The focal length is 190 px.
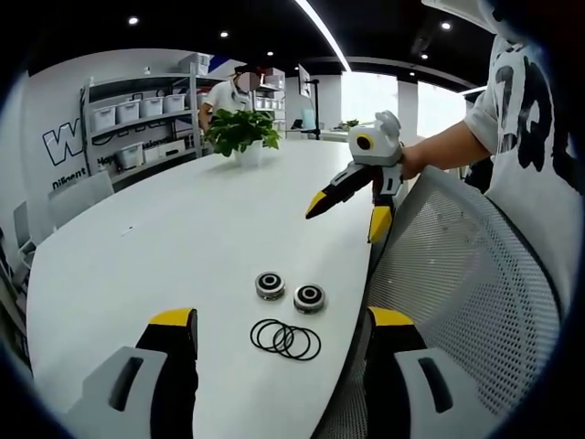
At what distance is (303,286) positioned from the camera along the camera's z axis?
0.825ft

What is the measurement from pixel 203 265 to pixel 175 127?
2.92 m

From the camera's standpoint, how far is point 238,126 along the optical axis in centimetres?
79.5

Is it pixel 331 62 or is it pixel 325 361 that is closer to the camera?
pixel 325 361

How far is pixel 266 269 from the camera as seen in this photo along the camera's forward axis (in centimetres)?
31.0

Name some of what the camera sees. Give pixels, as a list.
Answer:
- white short-sleeved T-shirt [535, 137]

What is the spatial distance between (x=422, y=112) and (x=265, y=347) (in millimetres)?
5852

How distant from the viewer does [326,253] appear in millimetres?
338

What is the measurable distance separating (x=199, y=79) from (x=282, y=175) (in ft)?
8.34

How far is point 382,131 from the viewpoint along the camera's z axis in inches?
9.09

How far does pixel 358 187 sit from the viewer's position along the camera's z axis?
0.30 meters

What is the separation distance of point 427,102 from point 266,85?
13.782ft

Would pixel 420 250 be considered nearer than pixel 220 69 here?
Yes

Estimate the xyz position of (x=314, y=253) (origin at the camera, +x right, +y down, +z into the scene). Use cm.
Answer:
(4.6, 5.5, 33.9)

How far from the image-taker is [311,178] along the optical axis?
0.70m

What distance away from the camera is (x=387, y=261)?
30.1 centimetres

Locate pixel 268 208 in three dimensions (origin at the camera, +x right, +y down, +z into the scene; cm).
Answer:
(-5.4, -3.8, 50.0)
